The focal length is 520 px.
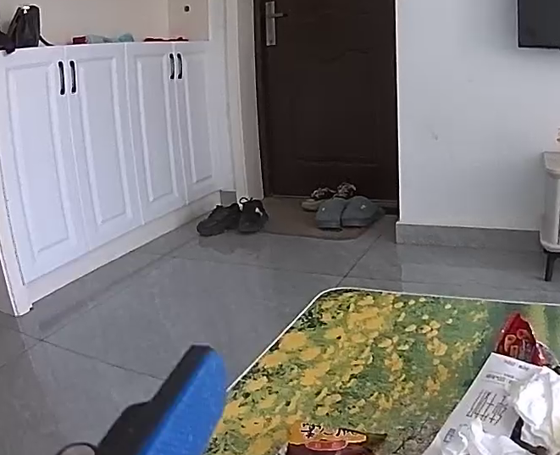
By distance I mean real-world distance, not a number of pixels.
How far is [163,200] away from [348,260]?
102.7 cm

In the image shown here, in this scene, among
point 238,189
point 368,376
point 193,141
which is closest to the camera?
point 368,376

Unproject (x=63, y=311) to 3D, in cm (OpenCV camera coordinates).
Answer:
(-83.3, 31.2, 183.5)

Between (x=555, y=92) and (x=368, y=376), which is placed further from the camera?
(x=555, y=92)

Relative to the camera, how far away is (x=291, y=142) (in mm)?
2943

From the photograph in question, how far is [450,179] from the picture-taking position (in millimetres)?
1989

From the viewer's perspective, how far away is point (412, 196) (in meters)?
2.10

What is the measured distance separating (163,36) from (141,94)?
636 mm

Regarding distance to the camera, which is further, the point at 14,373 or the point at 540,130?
the point at 540,130

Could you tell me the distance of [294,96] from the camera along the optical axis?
2855 millimetres

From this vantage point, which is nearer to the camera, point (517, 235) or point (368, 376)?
point (368, 376)

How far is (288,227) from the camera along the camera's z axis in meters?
2.51

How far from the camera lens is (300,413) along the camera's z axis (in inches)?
18.19

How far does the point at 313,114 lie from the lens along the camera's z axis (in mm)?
2823

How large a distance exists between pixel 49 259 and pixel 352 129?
1.67 m

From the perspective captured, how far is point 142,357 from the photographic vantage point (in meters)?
1.49

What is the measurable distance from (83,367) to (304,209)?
5.091 ft

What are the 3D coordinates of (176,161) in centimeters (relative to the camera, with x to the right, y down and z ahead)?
(-53.6, -32.8, 261.7)

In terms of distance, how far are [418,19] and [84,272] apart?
170.2 cm

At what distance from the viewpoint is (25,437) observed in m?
1.14

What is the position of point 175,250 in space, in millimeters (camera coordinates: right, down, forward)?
(-483, 105, 2364)

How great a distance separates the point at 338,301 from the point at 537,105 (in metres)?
1.47

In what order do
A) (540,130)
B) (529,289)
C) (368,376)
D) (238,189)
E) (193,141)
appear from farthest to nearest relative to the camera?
(238,189), (193,141), (540,130), (529,289), (368,376)
